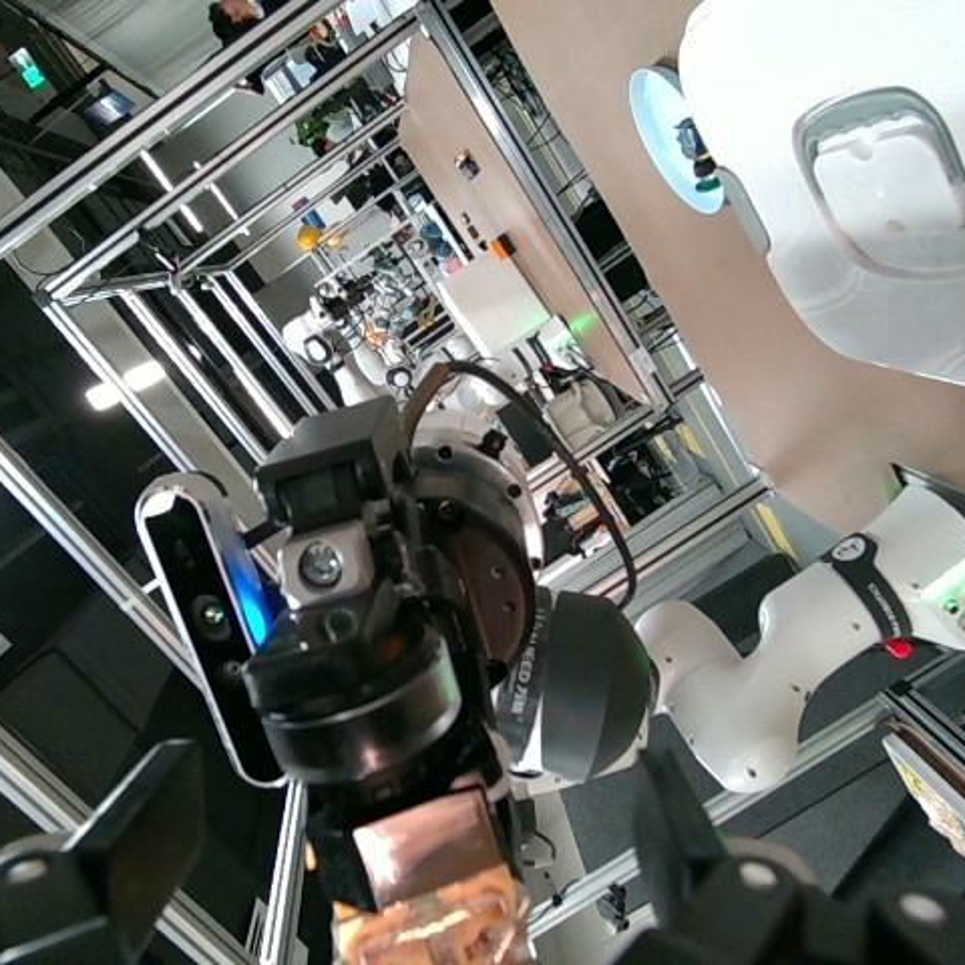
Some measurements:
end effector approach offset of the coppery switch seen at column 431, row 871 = 3.6 inches
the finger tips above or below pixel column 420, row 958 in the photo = above
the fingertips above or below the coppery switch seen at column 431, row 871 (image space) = above
